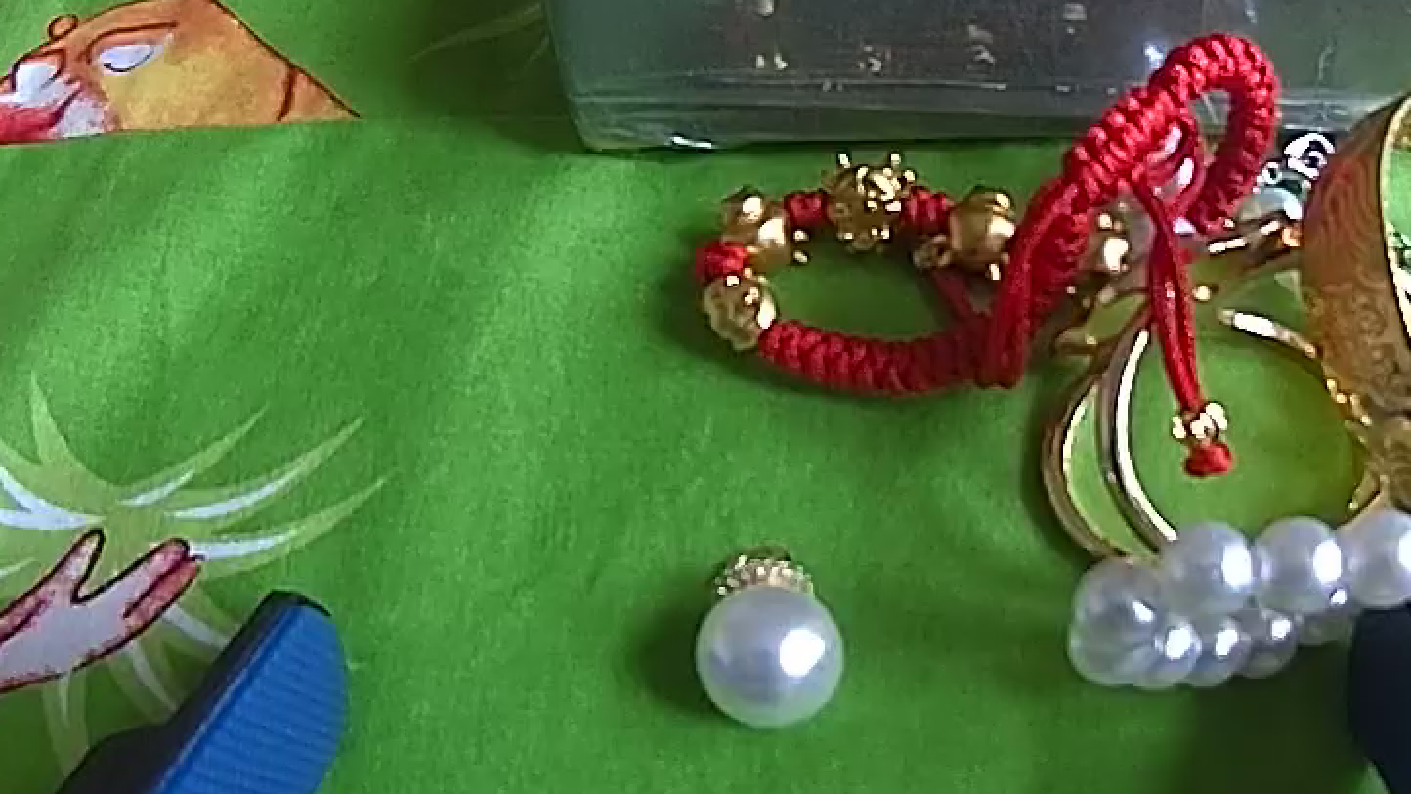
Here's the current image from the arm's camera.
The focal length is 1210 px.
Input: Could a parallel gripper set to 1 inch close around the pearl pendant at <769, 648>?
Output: yes
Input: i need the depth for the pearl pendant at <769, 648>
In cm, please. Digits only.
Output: 10.5
